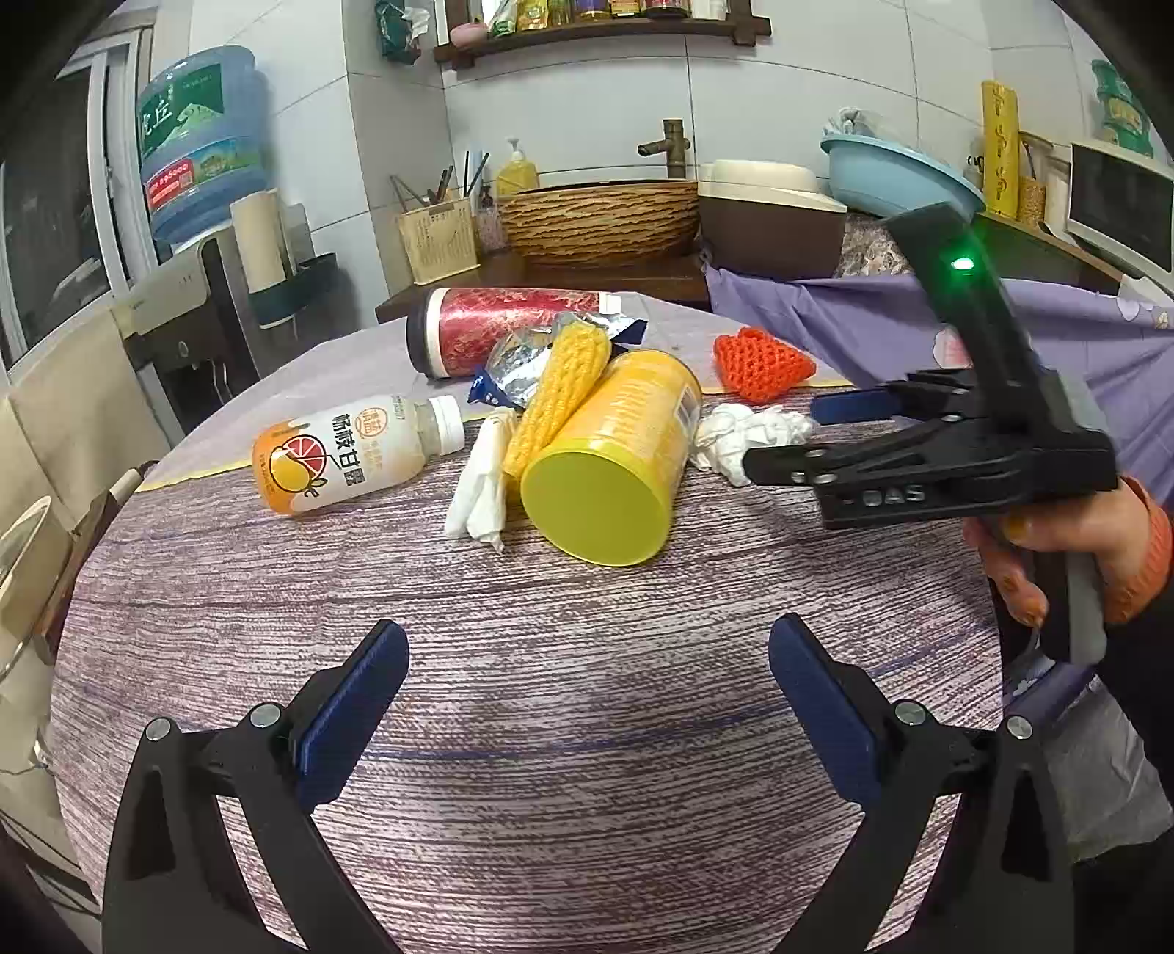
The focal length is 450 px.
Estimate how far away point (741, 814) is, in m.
0.125
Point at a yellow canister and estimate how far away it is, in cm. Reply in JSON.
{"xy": [608, 461], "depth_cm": 18.1}
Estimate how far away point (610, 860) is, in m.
0.118
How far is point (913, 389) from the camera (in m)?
0.183
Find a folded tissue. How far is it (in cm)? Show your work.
Pixel: (483, 483)
Edges: (473, 539), (489, 415)
Span in the image = √((489 - 473)² + (539 - 415)²) = 125 px
Physical span ≈ 6.1 cm
Depth = focal length · physical span / span in the image = 450 · 6.1 / 125 = 22.0 cm
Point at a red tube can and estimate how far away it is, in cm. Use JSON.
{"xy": [507, 326], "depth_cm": 34.2}
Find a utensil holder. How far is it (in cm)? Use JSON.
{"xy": [436, 239], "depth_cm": 73.4}
